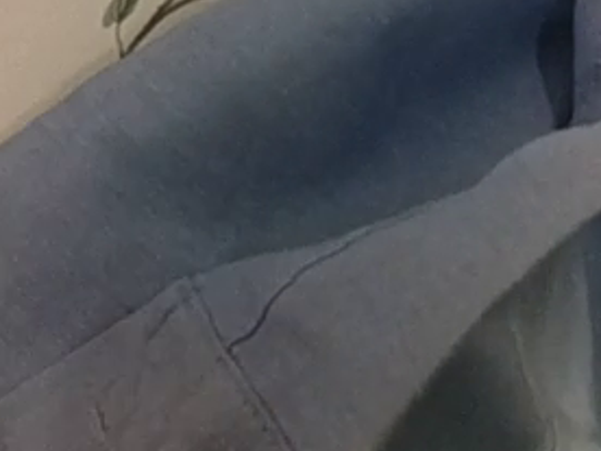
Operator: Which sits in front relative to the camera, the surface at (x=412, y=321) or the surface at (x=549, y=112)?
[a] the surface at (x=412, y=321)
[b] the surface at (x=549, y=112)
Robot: a
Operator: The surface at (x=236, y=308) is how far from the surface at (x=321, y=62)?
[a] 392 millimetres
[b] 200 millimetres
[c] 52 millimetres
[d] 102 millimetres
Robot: c
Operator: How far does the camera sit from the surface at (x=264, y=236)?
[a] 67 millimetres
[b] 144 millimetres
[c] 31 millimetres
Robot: b
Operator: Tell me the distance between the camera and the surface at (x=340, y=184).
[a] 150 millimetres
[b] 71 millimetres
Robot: a
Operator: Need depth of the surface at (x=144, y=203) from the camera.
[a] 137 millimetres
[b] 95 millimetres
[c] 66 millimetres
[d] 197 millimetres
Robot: a
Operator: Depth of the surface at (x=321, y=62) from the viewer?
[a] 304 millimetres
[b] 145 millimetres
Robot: b
